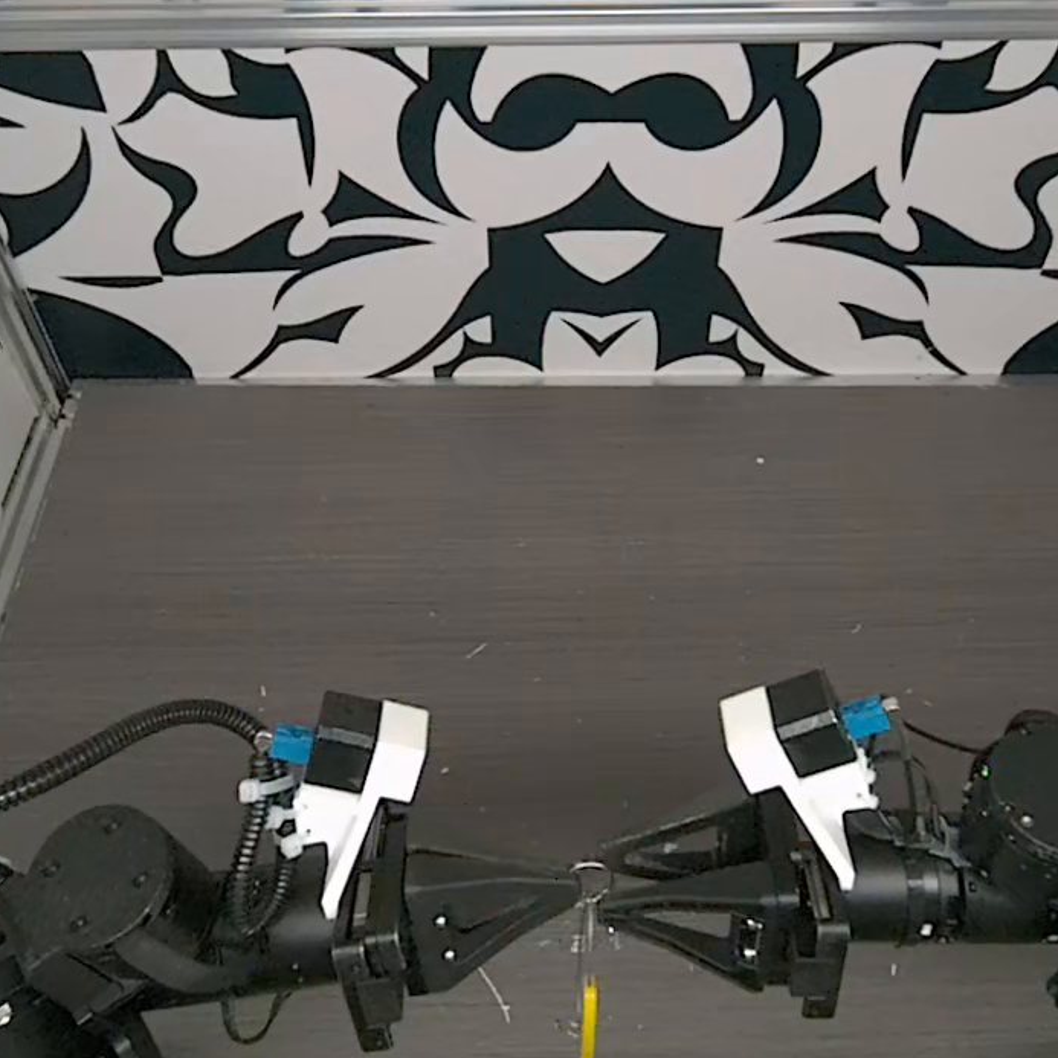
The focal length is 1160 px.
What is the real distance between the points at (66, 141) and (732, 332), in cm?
67.0
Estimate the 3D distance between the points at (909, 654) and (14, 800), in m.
0.812
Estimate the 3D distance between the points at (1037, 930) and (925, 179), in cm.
78.5
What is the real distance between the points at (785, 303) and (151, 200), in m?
0.636
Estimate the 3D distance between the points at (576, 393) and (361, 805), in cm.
82.3
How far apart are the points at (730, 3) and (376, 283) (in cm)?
43.8
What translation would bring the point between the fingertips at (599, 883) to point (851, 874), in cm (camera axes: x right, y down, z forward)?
10.4, -1.6, -3.8
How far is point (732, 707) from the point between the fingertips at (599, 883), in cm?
11.2
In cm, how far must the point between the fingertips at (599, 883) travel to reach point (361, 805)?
12.0
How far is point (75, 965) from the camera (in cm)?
45.0
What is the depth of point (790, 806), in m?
0.469
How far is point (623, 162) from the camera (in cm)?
107.4
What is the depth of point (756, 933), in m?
0.501
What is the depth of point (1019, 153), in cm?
107.2
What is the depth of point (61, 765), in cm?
40.7
